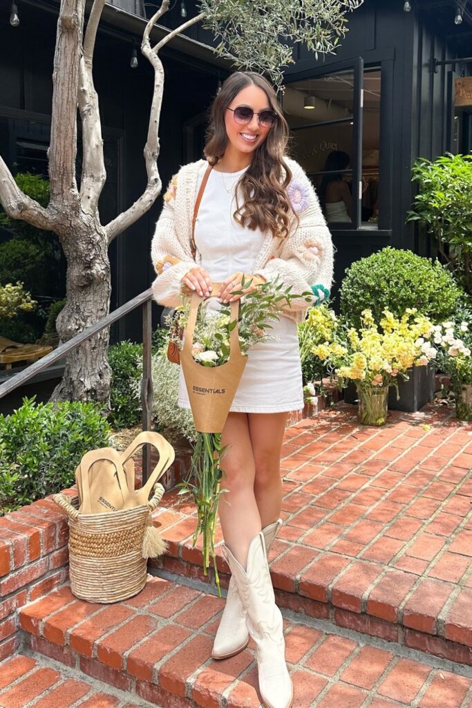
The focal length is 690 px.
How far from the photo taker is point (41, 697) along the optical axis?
2.34 metres

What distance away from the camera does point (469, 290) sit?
19.8 ft

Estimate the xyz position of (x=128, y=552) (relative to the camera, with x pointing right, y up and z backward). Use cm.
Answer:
(-41, -75, -264)

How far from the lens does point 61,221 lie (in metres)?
3.75

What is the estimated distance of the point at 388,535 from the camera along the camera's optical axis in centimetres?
292

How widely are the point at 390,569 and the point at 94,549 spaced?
1.11 metres

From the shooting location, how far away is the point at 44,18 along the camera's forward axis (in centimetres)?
504

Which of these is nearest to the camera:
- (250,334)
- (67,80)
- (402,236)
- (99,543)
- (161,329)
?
(250,334)

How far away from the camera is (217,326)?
6.81ft

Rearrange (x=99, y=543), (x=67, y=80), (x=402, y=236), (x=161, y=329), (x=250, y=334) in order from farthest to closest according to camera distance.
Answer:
(x=402, y=236) → (x=161, y=329) → (x=67, y=80) → (x=99, y=543) → (x=250, y=334)

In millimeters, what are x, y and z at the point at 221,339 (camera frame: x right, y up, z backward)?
(-43, 44, -2045)

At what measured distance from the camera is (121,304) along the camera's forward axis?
6395 mm

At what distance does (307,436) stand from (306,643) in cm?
202

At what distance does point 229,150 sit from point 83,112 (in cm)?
200

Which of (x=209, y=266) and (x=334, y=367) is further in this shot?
(x=334, y=367)

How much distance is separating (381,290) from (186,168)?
115 inches

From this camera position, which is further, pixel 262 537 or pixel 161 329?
pixel 161 329

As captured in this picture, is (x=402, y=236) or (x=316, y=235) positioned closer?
(x=316, y=235)

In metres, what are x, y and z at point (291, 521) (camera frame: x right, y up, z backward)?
(0.25, -0.74, -3.05)

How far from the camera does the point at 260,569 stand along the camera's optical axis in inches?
83.5

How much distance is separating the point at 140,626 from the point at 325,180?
17.0 feet

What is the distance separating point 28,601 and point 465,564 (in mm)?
1682

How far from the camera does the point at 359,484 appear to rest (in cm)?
353
